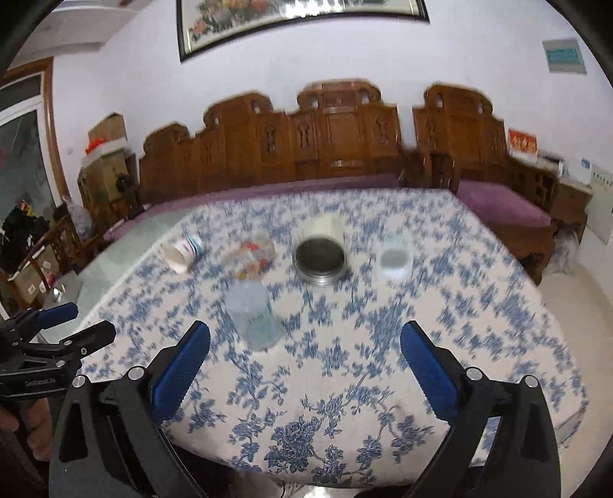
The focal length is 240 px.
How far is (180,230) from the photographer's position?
734mm

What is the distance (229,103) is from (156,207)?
0.986 m

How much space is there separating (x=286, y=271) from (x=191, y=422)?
0.314 meters

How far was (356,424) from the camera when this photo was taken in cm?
19.9

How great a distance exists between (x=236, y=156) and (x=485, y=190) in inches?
62.54

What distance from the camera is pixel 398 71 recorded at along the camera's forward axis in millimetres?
1051

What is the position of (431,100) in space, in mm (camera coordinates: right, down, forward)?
(794, -990, 1080)

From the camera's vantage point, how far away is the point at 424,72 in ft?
3.302

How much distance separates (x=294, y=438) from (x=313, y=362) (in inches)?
4.08

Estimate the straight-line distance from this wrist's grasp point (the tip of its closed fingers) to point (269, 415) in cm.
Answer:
17.0

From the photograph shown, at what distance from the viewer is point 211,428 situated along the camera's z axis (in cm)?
20.3

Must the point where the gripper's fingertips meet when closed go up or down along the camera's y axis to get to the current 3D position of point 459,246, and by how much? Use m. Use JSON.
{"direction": "up", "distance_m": 0.063}

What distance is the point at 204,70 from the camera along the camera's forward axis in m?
1.210

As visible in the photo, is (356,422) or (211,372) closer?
(356,422)

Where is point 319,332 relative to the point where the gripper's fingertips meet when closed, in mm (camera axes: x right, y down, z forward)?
(18, 67, 188)

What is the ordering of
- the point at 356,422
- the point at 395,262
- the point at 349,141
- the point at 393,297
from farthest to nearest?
the point at 349,141, the point at 395,262, the point at 393,297, the point at 356,422

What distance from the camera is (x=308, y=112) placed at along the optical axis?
4.210 feet

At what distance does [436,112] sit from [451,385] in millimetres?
1611

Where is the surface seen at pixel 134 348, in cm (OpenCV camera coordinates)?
(-29.7, 15.8, 30.9)

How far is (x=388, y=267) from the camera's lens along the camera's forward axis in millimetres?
386

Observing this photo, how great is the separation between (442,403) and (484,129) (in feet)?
5.689

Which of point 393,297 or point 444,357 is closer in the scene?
point 444,357

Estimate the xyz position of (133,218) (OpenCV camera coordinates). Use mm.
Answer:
(-1318, -302, 1445)

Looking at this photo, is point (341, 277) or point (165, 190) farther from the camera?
point (165, 190)

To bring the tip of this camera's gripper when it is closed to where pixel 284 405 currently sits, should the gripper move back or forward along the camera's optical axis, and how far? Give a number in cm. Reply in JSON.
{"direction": "forward", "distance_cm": 9.9}

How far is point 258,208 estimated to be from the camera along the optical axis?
2.564ft

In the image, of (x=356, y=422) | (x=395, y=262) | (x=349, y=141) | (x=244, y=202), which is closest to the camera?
(x=356, y=422)
